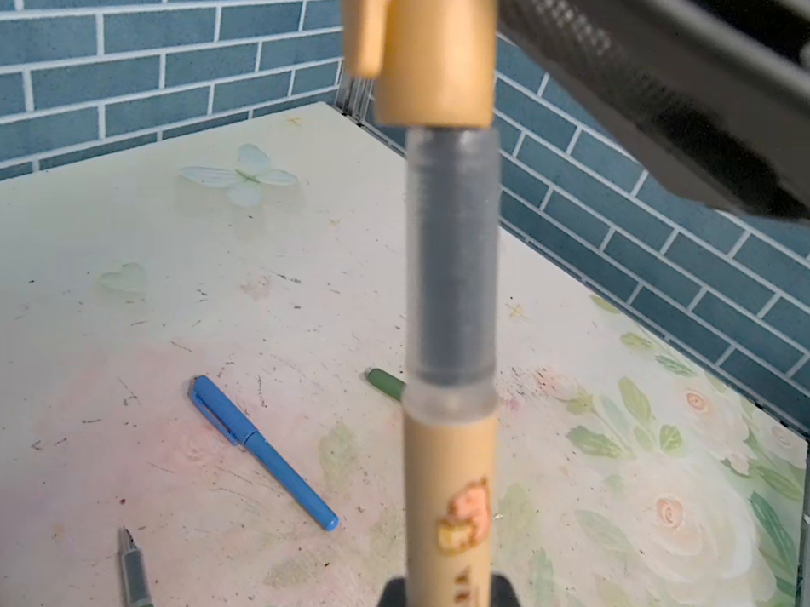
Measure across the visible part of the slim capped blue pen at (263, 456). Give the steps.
Real span ≈ 13.6 cm
Edge pixels: (192, 382), (334, 529)
Span in the image = √((334 − 192)² + (529 − 382)²) = 204 px
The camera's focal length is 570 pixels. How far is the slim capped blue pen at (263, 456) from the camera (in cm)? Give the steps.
Distance from the camera = focal length × real span ÷ span in the image = 570 × 13.6 ÷ 204 = 38.0 cm
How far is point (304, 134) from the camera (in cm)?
68.6
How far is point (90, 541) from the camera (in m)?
0.314
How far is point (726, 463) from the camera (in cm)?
52.4
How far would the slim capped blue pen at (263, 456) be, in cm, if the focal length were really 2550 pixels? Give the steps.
Distance from the camera = focal length × real span ÷ span in the image = 2550 × 13.6 ÷ 204 = 170.0 cm
